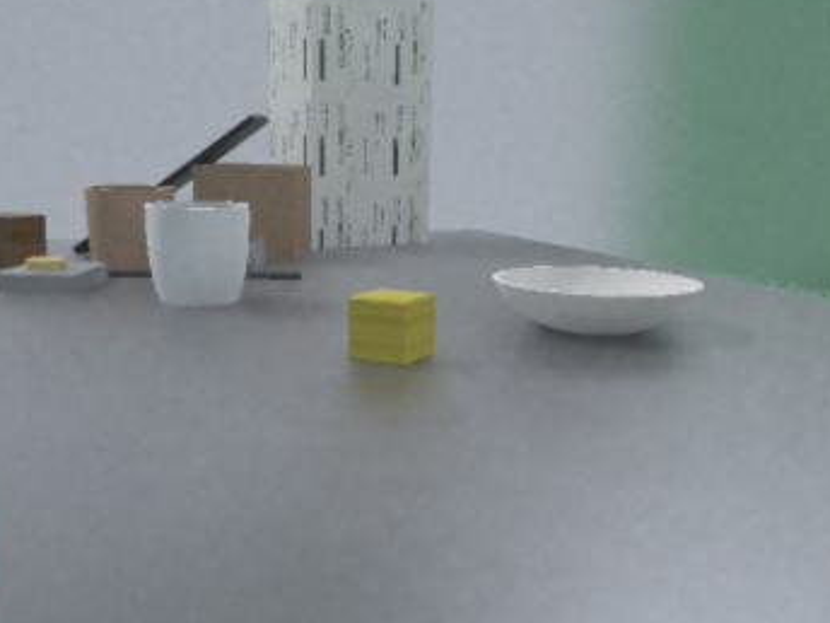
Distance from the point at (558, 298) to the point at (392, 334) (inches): 4.2
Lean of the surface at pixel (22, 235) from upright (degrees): 0
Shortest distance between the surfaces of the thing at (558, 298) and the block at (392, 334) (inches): 2.7
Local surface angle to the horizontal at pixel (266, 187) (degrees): 90
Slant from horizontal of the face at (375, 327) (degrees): 90
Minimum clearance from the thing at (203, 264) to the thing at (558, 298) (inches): 6.1
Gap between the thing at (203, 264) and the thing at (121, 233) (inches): 4.7
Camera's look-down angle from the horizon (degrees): 10
